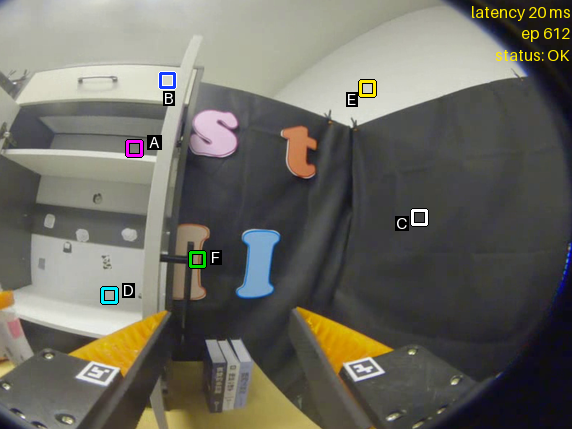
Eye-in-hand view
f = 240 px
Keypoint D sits 547 millimetres from the camera.
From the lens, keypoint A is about 598 millimetres away.
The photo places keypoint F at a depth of 749 millimetres.
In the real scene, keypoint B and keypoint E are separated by 1100 millimetres, point to point.
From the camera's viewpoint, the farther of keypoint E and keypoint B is keypoint E.
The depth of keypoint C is 715 millimetres.
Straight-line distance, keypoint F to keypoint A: 491 millimetres.
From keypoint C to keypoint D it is 1093 millimetres.
